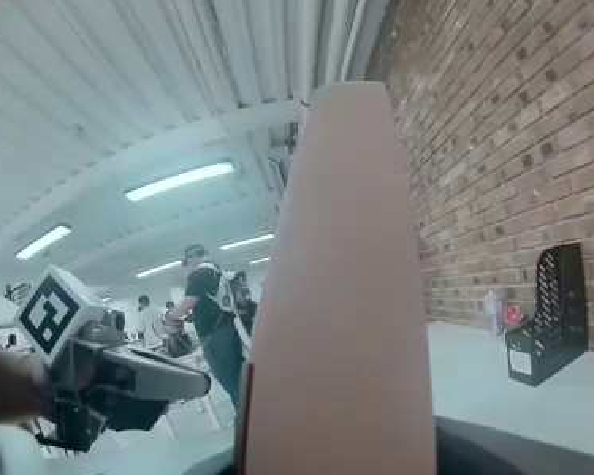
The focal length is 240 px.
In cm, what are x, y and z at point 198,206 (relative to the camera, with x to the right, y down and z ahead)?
(-158.6, -52.8, 399.1)

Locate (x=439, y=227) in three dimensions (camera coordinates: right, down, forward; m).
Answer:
(0.697, -0.080, 1.069)

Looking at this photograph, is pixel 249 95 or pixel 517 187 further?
pixel 249 95

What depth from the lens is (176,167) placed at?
9.224 feet

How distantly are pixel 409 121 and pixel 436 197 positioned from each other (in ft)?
1.494

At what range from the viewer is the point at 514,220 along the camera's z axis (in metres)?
0.597

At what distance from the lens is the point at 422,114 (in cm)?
105.3

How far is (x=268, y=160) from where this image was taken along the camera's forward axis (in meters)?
2.902

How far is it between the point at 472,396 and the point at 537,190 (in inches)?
24.39

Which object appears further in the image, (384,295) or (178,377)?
(178,377)

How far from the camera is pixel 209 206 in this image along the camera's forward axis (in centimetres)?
404.7

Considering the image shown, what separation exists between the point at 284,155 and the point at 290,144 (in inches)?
6.49

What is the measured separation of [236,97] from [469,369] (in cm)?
255.0

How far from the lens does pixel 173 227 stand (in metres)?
4.271

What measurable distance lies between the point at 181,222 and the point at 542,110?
4.597 meters

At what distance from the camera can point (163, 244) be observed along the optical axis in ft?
15.430

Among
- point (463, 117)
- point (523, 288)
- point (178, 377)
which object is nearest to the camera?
point (178, 377)

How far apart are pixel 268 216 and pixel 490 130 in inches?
166.20

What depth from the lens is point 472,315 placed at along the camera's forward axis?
84.7cm

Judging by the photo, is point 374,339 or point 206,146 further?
point 206,146

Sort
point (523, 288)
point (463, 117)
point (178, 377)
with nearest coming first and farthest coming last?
point (178, 377) → point (523, 288) → point (463, 117)

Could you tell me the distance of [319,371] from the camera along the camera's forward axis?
65 millimetres

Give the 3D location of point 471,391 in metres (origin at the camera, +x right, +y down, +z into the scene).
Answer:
(0.416, 0.364, 0.396)
